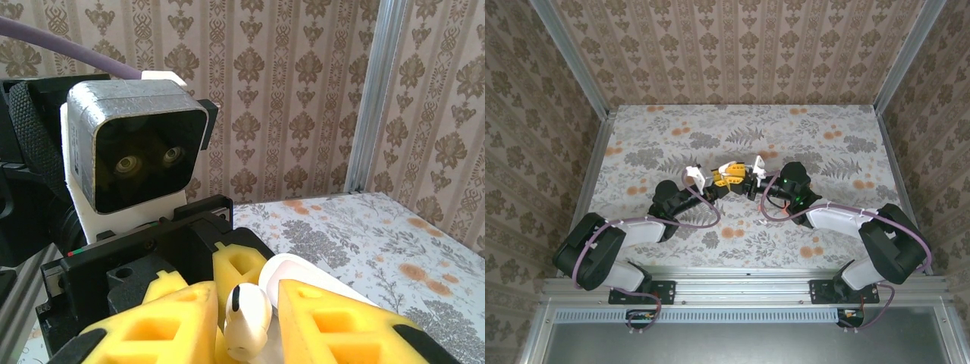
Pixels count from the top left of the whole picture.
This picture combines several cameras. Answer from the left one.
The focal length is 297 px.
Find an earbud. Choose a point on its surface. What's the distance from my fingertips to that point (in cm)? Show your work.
Where the fingertips would meet: at (248, 294), depth ~ 9.3 cm
Earbud: at (246, 322), depth ~ 8.6 cm
Ahead = object depth - fingertip depth = 8.6 - 9.3 = -0.7 cm
Right of the fingertips ~ -0.1 cm
Down from the fingertips ~ 0.5 cm
Straight-line distance = sqrt(ahead**2 + right**2 + down**2) = sqrt((-0.7)**2 + (-0.1)**2 + 0.5**2) = 0.9 cm
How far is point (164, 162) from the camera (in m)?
0.133
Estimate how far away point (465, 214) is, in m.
0.553
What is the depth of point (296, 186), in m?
0.791
